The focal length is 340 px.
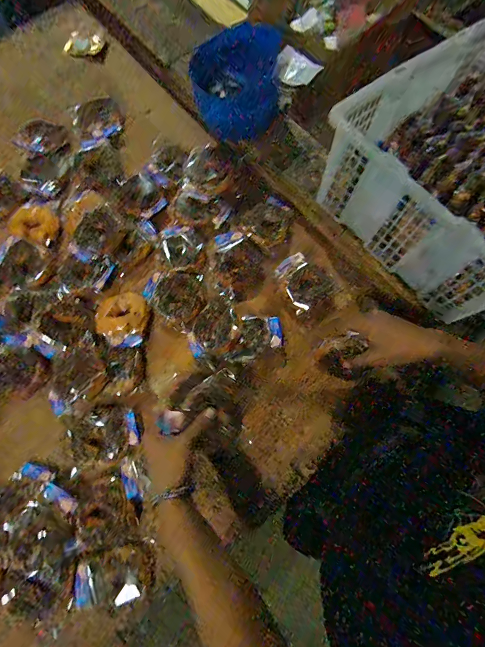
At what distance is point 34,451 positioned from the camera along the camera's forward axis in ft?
1.95

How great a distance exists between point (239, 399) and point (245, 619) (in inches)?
10.73

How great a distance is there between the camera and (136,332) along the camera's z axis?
0.58m

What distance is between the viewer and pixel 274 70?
638mm

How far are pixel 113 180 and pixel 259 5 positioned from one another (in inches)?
22.14

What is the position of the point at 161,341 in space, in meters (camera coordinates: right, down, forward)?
(-0.141, 0.031, 0.593)

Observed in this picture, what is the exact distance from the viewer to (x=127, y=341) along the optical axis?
1.888 ft

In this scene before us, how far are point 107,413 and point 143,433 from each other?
0.07m

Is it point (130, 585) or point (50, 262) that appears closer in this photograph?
point (130, 585)

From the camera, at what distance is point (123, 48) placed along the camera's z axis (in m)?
0.81

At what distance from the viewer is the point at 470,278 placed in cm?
45.1

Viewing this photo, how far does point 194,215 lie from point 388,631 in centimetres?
66.7

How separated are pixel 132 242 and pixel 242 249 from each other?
20.4 centimetres

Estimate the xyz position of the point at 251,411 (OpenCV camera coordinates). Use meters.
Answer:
(0.014, 0.144, 0.559)

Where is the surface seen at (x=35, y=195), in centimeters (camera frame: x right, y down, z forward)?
(-40.9, -25.3, 67.7)

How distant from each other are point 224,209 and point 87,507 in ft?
1.79

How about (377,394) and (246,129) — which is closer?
(377,394)

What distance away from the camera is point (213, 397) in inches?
22.00

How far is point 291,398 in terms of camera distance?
1.837 ft

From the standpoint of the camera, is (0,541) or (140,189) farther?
(140,189)

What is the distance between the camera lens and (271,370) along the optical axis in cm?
56.9
